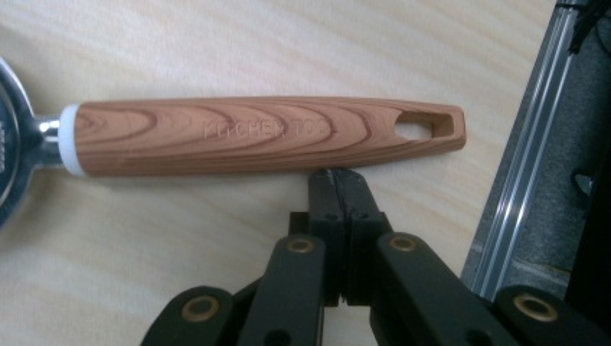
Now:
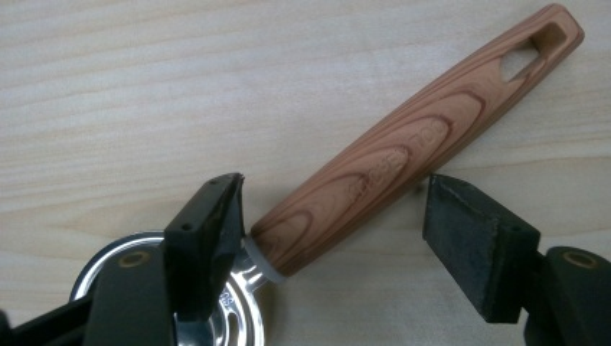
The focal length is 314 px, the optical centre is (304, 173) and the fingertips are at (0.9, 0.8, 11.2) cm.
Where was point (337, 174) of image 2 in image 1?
[209, 106]
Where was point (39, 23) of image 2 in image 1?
out of view
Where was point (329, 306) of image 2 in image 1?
[132, 240]
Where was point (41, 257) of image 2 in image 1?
out of view
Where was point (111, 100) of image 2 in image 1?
out of view
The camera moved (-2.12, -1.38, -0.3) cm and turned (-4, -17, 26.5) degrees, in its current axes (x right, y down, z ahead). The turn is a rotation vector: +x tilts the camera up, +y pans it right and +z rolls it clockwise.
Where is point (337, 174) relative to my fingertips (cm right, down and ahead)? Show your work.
Match in image 1: (209, 106)
Lens distortion: small
Corrected for the turn = (209, 106) rotated by (4, 17, -26.5) degrees = (278, 115)
Disparity in x = 278 - 337 = -59 px
Pixels from centre = 278 - 304 = -26 px
Depth = (focal length × move right - pixels from centre × move ahead) / disparity = (314 × (-2.12) - (-26) × (-0.3)) / (-59) = (-665.68 - 7.8) / (-59) = -673.48 / (-59) = 11.4 cm
Right of the camera = (x - centre x) × depth / focal length = (337 - 304) × 11.4 / 314 = 1.2 cm
Down from the camera = (y - centre y) × depth / focal length = (174 - 173) × 11.4 / 314 = 0.0 cm
From the fingertips = (right, down, depth) - fingertips = (1.2, 0.0, 11.4) - (0.9, 0.8, 11.2) = (0.3, -0.8, 0.2) cm
Would the fingertips close on that exact spot? yes
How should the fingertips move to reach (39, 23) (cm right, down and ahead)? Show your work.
Match in image 1: out of view, so can't triangulate
Depth ≈ 12.8 cm
Right of the camera = (x - centre x) × depth / focal length = (39 - 304) × 12.8 / 314 = -10.8 cm
Down from the camera = (y - centre y) × depth / focal length = (23 - 173) × 12.8 / 314 = -6.1 cm
From the fingertips = (right, down, depth) - fingertips = (-10.8, -6.1, 12.8) - (0.9, 0.8, 11.2) = (-11.7, -6.9, 1.6) cm
Would the fingertips close on that exact spot? no
